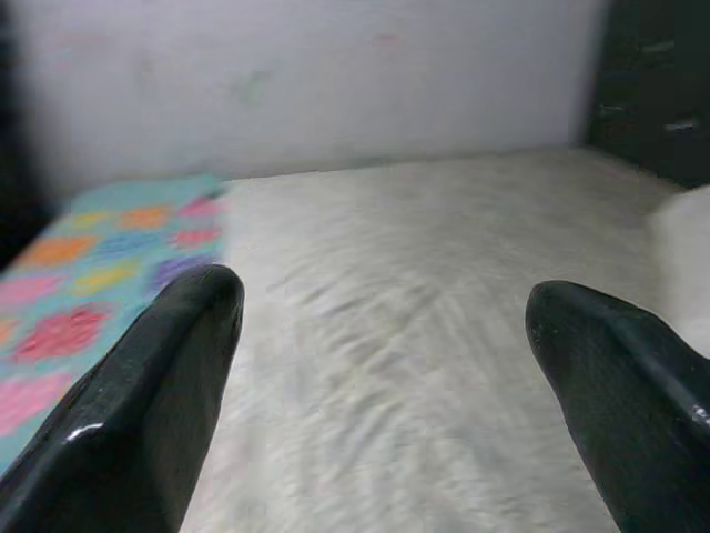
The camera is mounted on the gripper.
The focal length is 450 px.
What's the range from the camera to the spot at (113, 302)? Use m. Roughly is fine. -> 0.85 metres
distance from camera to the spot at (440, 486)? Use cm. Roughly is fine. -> 51 centimetres
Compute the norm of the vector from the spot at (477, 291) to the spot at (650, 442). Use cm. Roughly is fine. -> 79 centimetres
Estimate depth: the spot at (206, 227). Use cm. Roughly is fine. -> 112 centimetres
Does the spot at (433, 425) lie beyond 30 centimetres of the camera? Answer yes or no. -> yes
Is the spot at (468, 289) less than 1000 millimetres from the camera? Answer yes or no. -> yes
